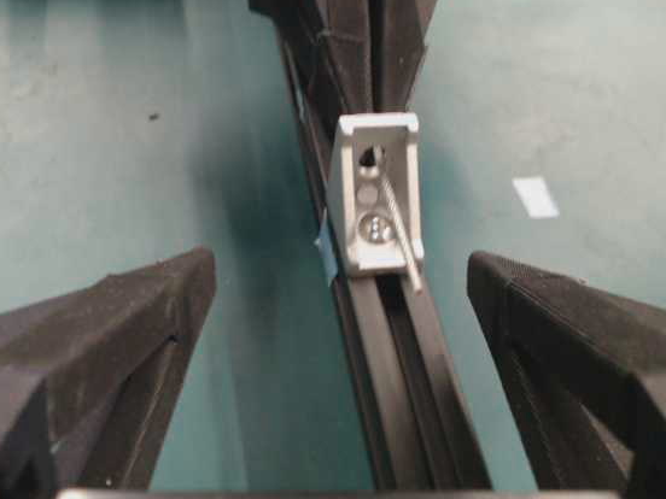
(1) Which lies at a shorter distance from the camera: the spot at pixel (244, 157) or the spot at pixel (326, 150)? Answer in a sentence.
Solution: The closer one is the spot at pixel (326, 150).
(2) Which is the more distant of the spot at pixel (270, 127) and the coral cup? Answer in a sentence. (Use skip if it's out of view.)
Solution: skip
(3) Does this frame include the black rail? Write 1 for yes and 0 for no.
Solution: 1
